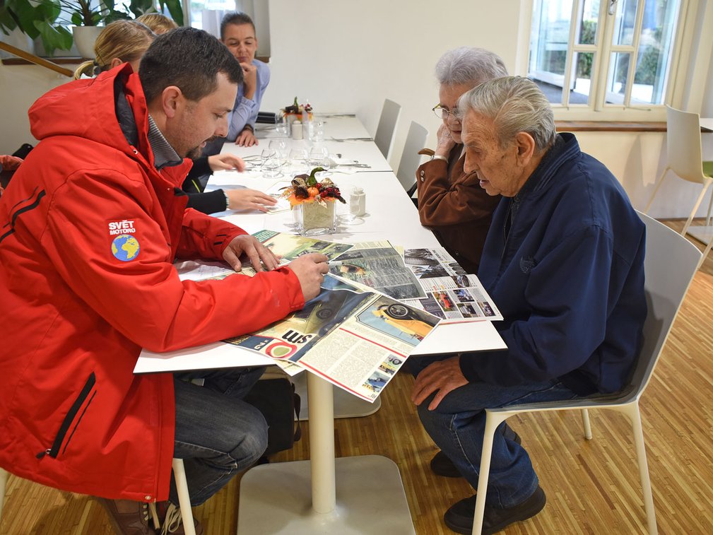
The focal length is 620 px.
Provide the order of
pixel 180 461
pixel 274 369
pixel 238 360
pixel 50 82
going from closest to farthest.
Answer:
pixel 238 360
pixel 180 461
pixel 274 369
pixel 50 82

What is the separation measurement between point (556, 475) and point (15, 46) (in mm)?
4432

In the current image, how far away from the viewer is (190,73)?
1404 millimetres

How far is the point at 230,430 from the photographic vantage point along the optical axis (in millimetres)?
1527

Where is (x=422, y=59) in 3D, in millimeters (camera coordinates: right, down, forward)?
(469, -1469, 4353)

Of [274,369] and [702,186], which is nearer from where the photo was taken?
[274,369]

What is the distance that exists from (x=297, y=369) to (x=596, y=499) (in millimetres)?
1285

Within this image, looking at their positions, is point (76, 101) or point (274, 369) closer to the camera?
point (76, 101)

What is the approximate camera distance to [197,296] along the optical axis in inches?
51.6

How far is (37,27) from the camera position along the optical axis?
4030mm

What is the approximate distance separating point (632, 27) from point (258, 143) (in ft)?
9.58

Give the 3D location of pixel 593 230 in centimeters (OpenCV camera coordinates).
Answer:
(54, -9, 140)

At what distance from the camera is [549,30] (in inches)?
176

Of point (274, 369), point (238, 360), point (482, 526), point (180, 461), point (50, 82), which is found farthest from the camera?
point (50, 82)

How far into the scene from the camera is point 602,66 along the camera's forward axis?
4526 millimetres

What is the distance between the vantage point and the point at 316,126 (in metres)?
3.42

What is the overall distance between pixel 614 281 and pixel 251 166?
1841mm

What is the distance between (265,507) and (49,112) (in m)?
1.27

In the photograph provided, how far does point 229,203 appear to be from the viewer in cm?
219

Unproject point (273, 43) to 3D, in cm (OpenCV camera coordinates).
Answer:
(-57, -153, 422)

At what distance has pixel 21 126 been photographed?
429cm

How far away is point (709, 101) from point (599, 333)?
385cm

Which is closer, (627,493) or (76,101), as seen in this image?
(76,101)
